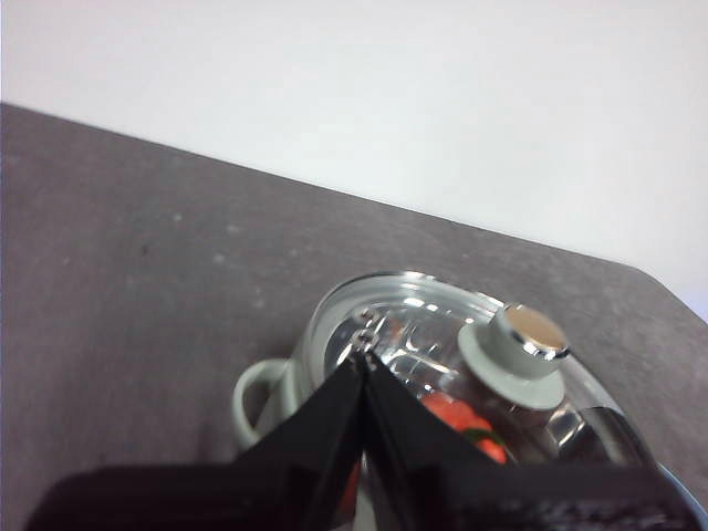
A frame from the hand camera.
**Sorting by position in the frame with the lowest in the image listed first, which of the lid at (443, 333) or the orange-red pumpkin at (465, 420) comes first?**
the orange-red pumpkin

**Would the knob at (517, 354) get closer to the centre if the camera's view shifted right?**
yes

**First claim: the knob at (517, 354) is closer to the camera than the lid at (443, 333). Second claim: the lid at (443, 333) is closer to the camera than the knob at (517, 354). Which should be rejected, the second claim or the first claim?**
the second claim

